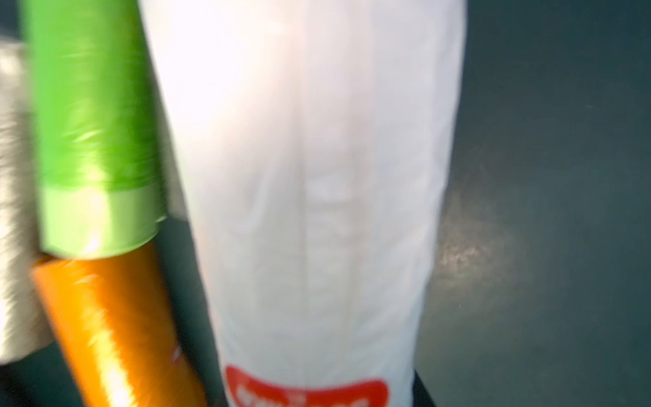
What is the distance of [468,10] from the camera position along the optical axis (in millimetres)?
120

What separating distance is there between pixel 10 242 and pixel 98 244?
55 millimetres

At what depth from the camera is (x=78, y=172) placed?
0.365 ft

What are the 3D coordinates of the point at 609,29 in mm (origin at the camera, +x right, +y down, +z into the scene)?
(104, -60, 117)

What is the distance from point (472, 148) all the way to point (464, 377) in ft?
0.35

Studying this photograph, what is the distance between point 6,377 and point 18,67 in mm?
203

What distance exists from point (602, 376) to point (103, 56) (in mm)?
248

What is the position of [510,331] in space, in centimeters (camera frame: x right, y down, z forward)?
(8.7, 5.6, 15.2)

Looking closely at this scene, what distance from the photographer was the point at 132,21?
0.359 feet

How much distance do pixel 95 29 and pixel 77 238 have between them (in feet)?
0.25

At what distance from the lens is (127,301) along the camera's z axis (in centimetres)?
14.0

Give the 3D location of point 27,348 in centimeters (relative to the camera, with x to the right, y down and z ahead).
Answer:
(-15.7, 7.1, 15.2)

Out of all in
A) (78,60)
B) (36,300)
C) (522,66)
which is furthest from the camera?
(36,300)

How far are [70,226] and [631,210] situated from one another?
0.23 m

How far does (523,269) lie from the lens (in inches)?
5.64

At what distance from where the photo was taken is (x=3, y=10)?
13.9 centimetres

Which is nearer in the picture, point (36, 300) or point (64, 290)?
point (64, 290)

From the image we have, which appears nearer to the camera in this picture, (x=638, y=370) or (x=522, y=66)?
(x=522, y=66)

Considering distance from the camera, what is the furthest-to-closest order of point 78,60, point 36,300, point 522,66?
point 36,300 > point 522,66 > point 78,60

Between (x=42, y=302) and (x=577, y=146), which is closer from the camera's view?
(x=577, y=146)

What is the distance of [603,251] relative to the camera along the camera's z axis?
0.14 metres

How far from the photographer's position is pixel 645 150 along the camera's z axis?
126 mm

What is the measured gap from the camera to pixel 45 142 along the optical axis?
109 millimetres
